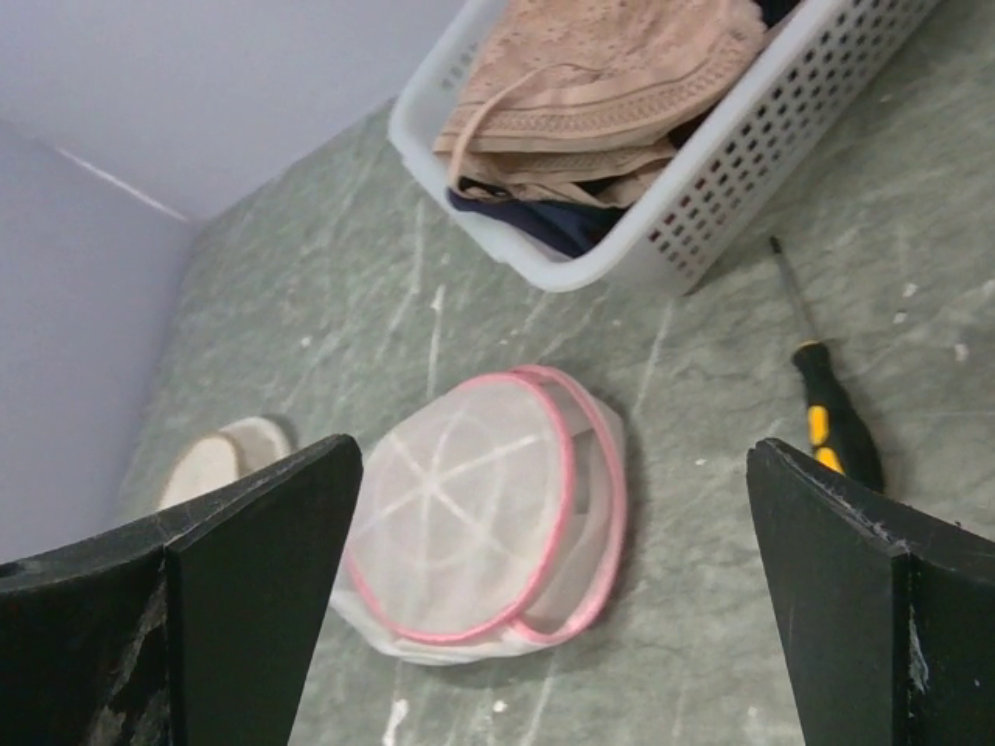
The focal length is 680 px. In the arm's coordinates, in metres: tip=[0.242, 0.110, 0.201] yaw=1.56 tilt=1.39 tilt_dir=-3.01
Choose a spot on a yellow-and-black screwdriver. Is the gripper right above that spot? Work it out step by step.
Yellow-and-black screwdriver: pixel (843, 443)
Where the gripper would land: (831, 579)
Error right in the picture ~ 0.020 m
Error up in the picture ~ 0.050 m
Picture right, in the arm's axes = (cos(yaw), sin(yaw)) = (cos(1.56), sin(1.56)) = (0.011, 1.000)
Picture up, in the arm's axes = (-sin(yaw), cos(yaw)) = (-1.000, 0.011)
Move = error right * picture right + error up * picture up = 0.020 * (0.011, 1.000) + 0.050 * (-1.000, 0.011) = (-0.050, 0.021) m
New position = tip + move = (0.242, 0.110) + (-0.050, 0.021) = (0.192, 0.131) m
Distance to move = sqrt((-0.050)**2 + 0.021**2) = 0.054 m
Lined up (within 0.02 m)? 0.054 >= 0.02, so no
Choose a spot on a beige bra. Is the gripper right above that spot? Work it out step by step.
Beige bra: pixel (600, 70)
Where the gripper would land: (831, 579)
Error right in the picture ~ -0.034 m
Error up in the picture ~ 0.221 m
Picture right, in the arm's axes = (cos(yaw), sin(yaw)) = (cos(1.56), sin(1.56)) = (0.011, 1.000)
Picture up, in the arm's axes = (-sin(yaw), cos(yaw)) = (-1.000, 0.011)
Move = error right * picture right + error up * picture up = -0.034 * (0.011, 1.000) + 0.221 * (-1.000, 0.011) = (-0.221, -0.032) m
New position = tip + move = (0.242, 0.110) + (-0.221, -0.032) = (0.021, 0.078) m
Distance to move = sqrt((-0.221)**2 + (-0.032)**2) = 0.223 m
Lined up (within 0.02 m)? 0.223 >= 0.02, so no
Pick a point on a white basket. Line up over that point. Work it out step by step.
White basket: pixel (843, 34)
Where the gripper would land: (831, 579)
Error right in the picture ~ 0.064 m
Error up in the picture ~ 0.233 m
Picture right, in the arm's axes = (cos(yaw), sin(yaw)) = (cos(1.56), sin(1.56)) = (0.011, 1.000)
Picture up, in the arm's axes = (-sin(yaw), cos(yaw)) = (-1.000, 0.011)
Move = error right * picture right + error up * picture up = 0.064 * (0.011, 1.000) + 0.233 * (-1.000, 0.011) = (-0.232, 0.067) m
New position = tip + move = (0.242, 0.110) + (-0.232, 0.067) = (0.010, 0.177) m
Distance to move = sqrt((-0.232)**2 + 0.067**2) = 0.241 m
Lined up before moving (within 0.02 m)? 0.241 >= 0.02, so no
